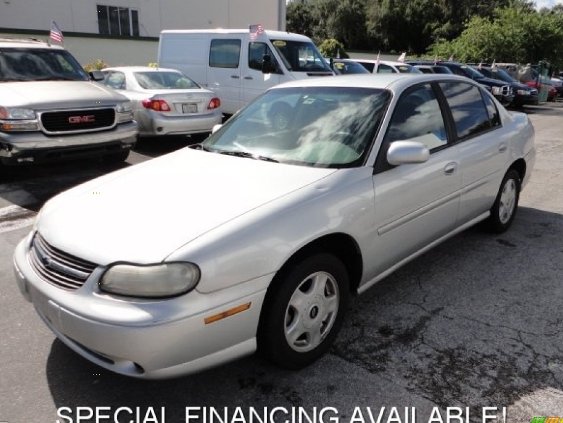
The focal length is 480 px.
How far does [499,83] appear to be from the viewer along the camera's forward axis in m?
19.2

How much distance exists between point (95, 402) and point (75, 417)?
126mm

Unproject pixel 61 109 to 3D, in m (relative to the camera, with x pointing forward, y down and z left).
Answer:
(6.08, -1.30, 2.80)

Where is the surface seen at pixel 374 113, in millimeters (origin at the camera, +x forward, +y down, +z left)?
(3231, -662, -632)

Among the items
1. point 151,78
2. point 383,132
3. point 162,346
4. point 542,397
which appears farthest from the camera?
point 151,78

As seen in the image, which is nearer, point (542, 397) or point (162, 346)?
point (162, 346)

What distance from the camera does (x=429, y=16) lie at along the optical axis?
5698 centimetres

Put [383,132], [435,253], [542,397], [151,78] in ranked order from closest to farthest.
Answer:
[542,397], [383,132], [435,253], [151,78]

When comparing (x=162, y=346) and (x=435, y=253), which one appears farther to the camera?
(x=435, y=253)

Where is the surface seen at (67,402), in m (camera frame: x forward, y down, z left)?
(2.49, 1.00, 1.12)

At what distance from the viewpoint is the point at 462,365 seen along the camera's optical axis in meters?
2.79

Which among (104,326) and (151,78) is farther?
(151,78)

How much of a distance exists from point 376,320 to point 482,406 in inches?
37.1

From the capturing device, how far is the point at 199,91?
8.57 metres

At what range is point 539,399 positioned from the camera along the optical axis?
2.53m

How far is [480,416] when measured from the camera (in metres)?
2.41

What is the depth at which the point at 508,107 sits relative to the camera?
65.8 feet

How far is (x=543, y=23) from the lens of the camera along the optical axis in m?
31.7

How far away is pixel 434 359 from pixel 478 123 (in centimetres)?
229

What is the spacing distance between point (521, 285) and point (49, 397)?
134 inches

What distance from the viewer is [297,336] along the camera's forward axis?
2664 mm

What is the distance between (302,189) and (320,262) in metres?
0.42

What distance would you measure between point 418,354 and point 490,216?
2.28m
